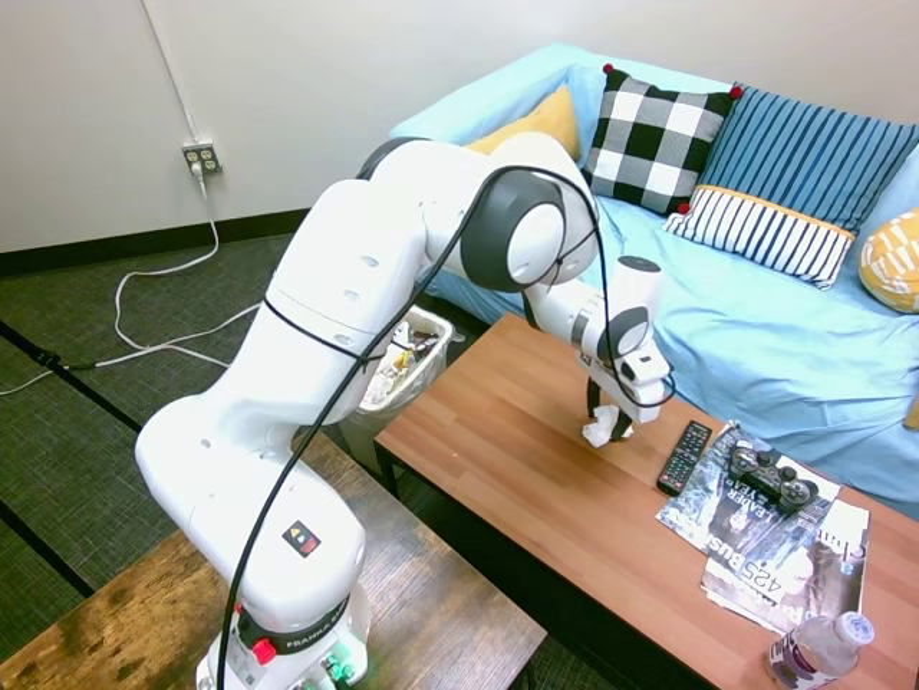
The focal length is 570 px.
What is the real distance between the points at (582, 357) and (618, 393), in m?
0.114
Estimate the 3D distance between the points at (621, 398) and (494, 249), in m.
0.585
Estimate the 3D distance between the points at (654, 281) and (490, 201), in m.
0.470
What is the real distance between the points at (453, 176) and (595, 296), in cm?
40.9
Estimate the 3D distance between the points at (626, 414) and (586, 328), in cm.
22.8
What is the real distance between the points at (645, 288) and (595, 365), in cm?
21.5
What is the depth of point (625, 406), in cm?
94.6
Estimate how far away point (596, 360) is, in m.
1.005
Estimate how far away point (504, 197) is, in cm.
45.0
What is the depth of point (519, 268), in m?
0.462
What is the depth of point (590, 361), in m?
1.021
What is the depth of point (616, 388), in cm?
96.0
